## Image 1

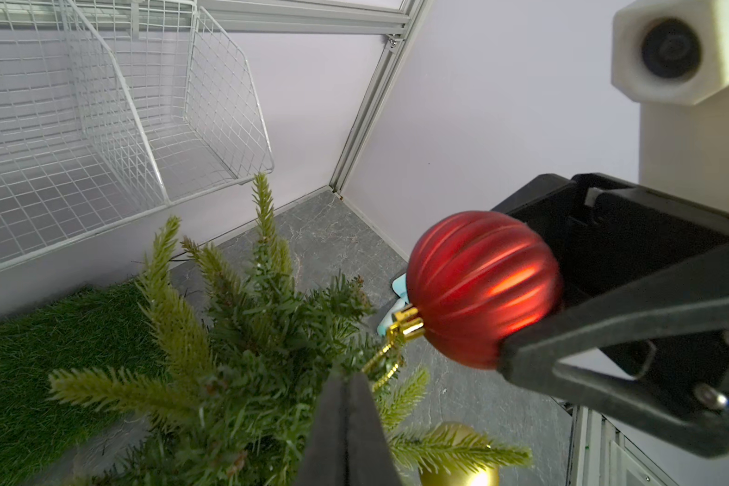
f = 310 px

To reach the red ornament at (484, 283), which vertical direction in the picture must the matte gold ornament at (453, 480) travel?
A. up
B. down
A
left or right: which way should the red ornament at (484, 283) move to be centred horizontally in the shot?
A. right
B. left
B
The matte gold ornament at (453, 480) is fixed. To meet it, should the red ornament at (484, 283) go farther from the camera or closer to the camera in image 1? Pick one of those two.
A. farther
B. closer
A
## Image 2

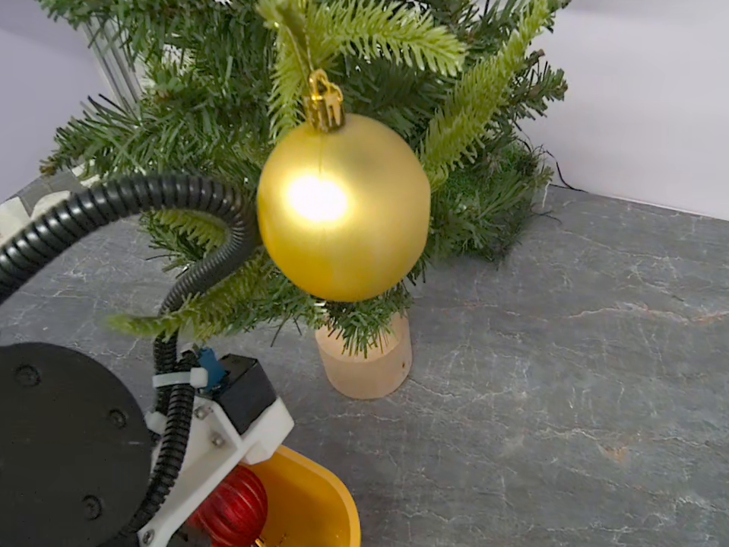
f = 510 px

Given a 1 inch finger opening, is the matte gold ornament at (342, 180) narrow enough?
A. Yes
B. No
B
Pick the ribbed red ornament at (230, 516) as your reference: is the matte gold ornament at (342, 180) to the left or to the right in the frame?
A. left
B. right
B
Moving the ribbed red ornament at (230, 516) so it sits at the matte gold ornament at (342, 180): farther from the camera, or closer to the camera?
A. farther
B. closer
B
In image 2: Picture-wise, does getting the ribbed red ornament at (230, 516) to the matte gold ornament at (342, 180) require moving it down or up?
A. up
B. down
A
